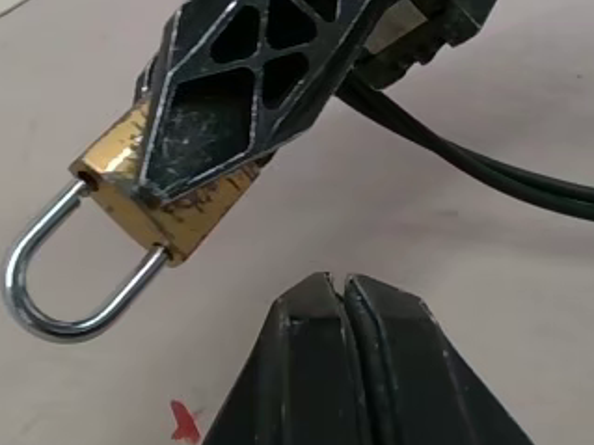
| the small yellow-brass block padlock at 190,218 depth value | 4.3 inches |
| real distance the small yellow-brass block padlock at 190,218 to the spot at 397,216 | 5.6 inches |
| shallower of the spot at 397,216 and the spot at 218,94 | the spot at 218,94 |
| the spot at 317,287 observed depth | 3.5 inches |
